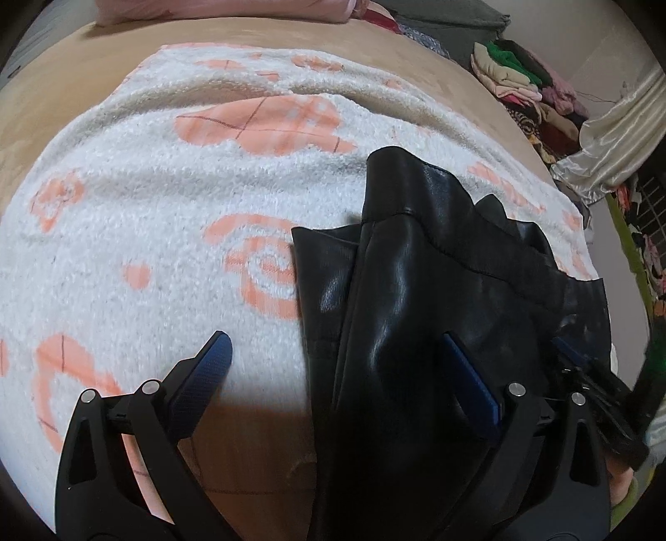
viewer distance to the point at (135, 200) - 4.5 inches.
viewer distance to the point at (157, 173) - 5.0 inches.
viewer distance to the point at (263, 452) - 3.6 inches.
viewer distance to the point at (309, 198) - 6.4 inches.
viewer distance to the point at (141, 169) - 4.9 inches.
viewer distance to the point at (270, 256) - 5.3 inches.
